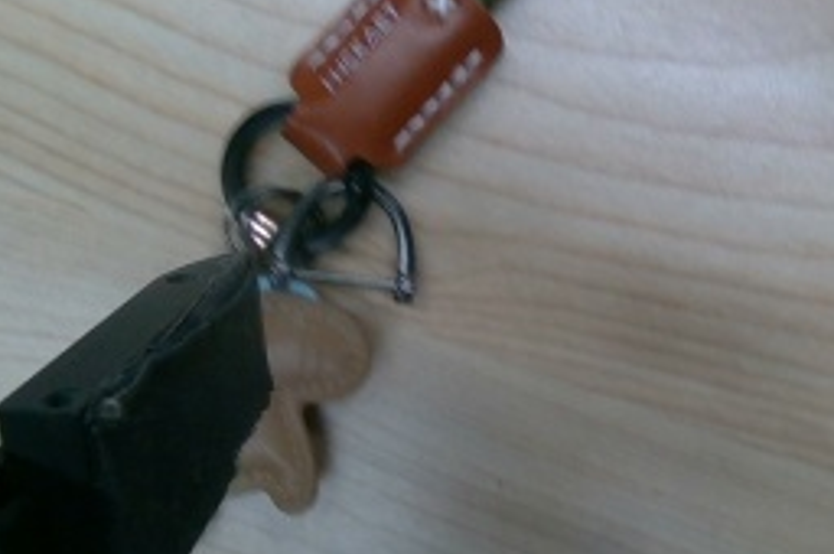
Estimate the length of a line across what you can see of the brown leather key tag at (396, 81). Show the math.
Actual size: about 2.3 cm
Edge pixels: (334, 25), (438, 119)
Size in the image = sqrt((438 - 334)^2 + (119 - 25)^2) = 140 px
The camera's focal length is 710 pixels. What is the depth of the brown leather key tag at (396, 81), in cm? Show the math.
Distance = focal length * actual size / size in the image = 710 * 2.3 / 140 = 11.7 cm
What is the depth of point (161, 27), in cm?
12.8
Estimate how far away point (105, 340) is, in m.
0.07
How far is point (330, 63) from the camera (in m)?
0.12
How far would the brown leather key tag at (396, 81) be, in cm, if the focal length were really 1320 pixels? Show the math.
Distance = focal length * actual size / size in the image = 1320 * 2.3 / 140 = 21.7 cm
